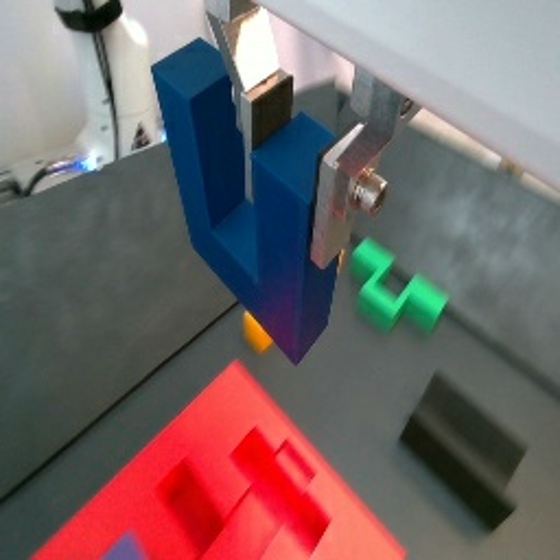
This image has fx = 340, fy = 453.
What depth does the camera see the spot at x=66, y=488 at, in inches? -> 14.3 inches
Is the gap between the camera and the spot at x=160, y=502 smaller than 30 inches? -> yes
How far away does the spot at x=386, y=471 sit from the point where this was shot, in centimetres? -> 41.3 centimetres
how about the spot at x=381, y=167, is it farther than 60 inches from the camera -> no
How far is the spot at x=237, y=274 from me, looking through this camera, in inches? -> 8.0 inches
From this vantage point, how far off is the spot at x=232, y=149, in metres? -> 0.188 metres
